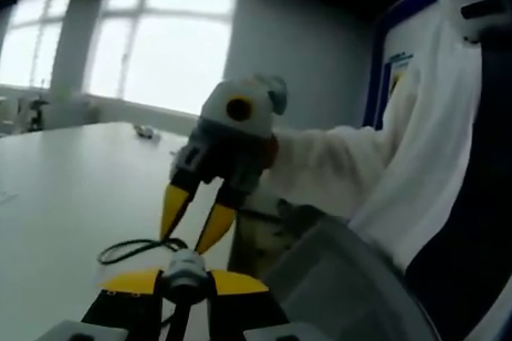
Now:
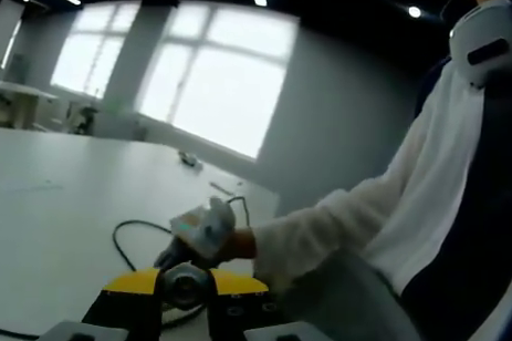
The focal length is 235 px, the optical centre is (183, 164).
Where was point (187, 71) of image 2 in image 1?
[130, 42]
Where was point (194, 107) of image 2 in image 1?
[142, 78]
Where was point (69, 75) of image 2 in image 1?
[13, 73]
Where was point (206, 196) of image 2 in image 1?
[168, 168]
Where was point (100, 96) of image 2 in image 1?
[46, 86]
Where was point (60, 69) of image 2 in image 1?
[3, 68]
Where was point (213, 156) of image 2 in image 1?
[170, 123]
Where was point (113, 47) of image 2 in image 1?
[52, 33]
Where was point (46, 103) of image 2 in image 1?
out of view
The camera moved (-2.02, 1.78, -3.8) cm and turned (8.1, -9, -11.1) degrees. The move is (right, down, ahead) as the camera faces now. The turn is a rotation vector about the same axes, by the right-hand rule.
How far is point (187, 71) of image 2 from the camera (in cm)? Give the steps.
In image 1: (130, 42)
Lens distortion: too large to triangulate
Estimated depth ~ 268.3 cm
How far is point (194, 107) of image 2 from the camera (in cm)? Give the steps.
In image 1: (142, 78)
Lens distortion: small
Corrected for the turn = (142, 78) rotated by (-8.1, 9, 11.1) degrees = (193, 112)
Disparity in y = 112 - 107 = 5 px, too small to triangulate
Estimated depth ~ 267.2 cm
